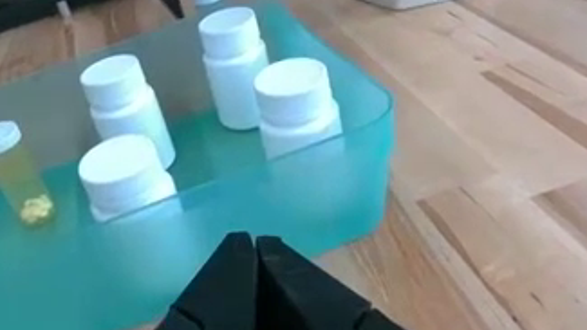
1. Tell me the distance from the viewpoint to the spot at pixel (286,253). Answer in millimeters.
97mm
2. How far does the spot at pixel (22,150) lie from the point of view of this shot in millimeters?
321mm
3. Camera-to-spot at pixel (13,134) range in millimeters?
315mm
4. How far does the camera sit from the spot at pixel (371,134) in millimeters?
258mm
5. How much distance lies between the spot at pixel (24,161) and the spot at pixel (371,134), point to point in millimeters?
201mm
